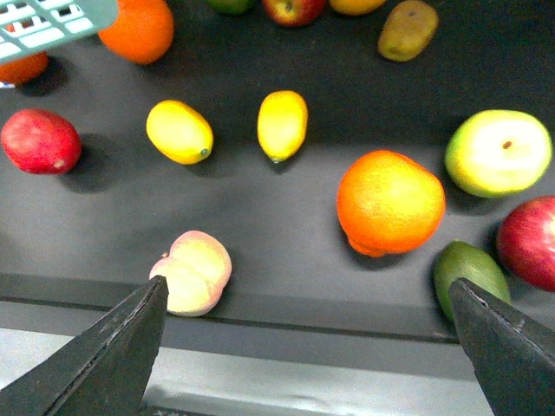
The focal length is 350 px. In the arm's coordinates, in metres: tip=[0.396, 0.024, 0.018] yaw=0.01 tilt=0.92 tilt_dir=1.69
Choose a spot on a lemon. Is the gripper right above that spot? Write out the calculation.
Lemon: pixel (179, 133)
Where the gripper would land: (318, 330)
Offset right in the picture ~ -0.141 m
Offset up in the picture ~ 0.199 m
Picture right, in the arm's axes = (cos(yaw), sin(yaw)) = (cos(0.01), sin(0.01)) = (1.000, 0.010)
Picture up, in the arm's axes = (-sin(yaw), cos(yaw)) = (-0.010, 1.000)
Move = offset right * picture right + offset up * picture up = -0.141 * (1.000, 0.010) + 0.199 * (-0.010, 1.000) = (-0.143, 0.198) m
Goal = tip + move = (0.396, 0.024) + (-0.143, 0.198) = (0.253, 0.222) m
Distance to move = sqrt((-0.143)**2 + 0.198**2) = 0.244 m
Lined up (within 0.02 m)? 0.244 >= 0.02, so no
